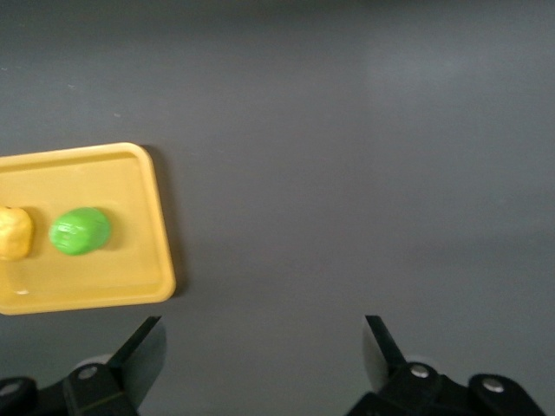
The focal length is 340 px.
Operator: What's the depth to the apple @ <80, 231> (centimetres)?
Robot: 50.3 cm
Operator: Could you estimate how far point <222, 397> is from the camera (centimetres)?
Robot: 62.8 cm
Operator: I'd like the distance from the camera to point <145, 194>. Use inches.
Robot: 21.7 in
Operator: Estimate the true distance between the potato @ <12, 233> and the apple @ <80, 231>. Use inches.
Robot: 5.2 in
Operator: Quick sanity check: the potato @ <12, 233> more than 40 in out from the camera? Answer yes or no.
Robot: No
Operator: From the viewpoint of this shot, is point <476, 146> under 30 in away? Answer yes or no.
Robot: Yes
